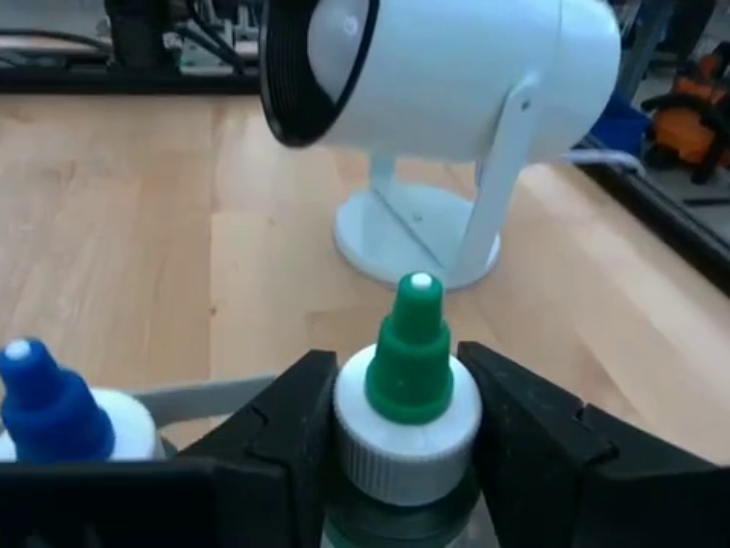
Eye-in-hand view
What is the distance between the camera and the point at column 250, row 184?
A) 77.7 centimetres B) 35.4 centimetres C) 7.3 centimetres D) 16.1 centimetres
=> B) 35.4 centimetres
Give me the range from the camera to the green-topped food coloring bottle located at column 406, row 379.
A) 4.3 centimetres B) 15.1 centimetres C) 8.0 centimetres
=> C) 8.0 centimetres
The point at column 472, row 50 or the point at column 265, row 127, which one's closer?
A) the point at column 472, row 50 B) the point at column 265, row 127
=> A) the point at column 472, row 50
